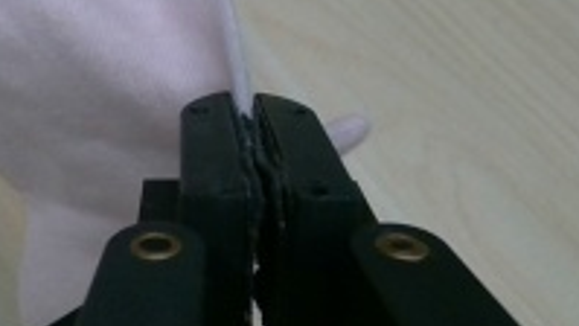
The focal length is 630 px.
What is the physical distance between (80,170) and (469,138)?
0.16 meters

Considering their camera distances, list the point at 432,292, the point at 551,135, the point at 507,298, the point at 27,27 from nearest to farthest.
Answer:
1. the point at 432,292
2. the point at 27,27
3. the point at 507,298
4. the point at 551,135

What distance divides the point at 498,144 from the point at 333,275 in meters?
0.18

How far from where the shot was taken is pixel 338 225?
0.08 m

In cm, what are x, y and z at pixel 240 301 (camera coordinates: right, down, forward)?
(-0.6, 1.7, 7.9)

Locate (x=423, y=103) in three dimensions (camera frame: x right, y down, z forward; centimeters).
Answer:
(4.8, -2.2, 24.1)

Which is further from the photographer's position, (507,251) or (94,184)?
(507,251)

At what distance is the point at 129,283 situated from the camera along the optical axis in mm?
63

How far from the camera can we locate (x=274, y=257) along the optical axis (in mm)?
80

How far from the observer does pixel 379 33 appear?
24.4cm

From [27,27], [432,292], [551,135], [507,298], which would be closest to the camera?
[432,292]

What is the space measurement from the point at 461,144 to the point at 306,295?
174 millimetres

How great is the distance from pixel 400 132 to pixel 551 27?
0.09 meters

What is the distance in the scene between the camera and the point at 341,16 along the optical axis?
9.45 inches

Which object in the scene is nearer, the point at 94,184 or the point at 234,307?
the point at 234,307

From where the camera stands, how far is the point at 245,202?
77 mm

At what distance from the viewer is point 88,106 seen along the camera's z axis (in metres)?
0.10

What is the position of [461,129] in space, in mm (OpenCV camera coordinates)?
(61, -13, 243)

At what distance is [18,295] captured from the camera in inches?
6.61

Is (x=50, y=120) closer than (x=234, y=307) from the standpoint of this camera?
No

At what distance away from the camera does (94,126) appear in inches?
4.22

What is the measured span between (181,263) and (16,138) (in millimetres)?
65

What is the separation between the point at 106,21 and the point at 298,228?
4.9 centimetres
